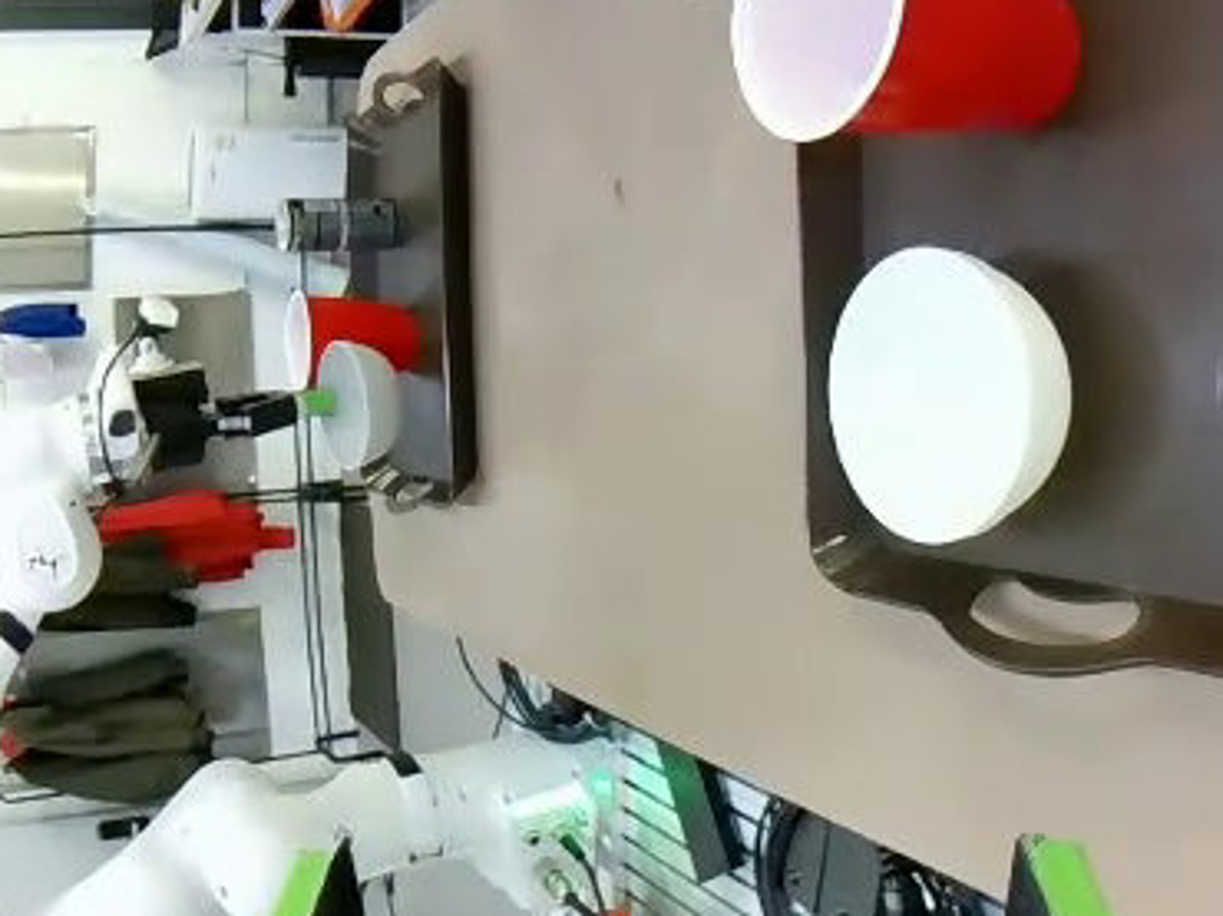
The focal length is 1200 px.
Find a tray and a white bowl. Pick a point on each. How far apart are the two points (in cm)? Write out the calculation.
Tray: pixel (1184, 219), depth ≈ 39.4 cm
White bowl: pixel (950, 368), depth ≈ 43.2 cm
Gap across the image ≈ 9.7 cm
Depth gap = 43.2 - 39.4 = 3.8 cm
Distance = sqrt(gap across the image^2 + depth gap^2) = sqrt(9.7^2 + 3.8^2) = 10.4 cm
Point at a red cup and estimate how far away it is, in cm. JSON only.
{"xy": [940, 21], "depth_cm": 36.1}
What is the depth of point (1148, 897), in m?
0.438
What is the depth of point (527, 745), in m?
1.210
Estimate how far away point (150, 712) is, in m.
4.106
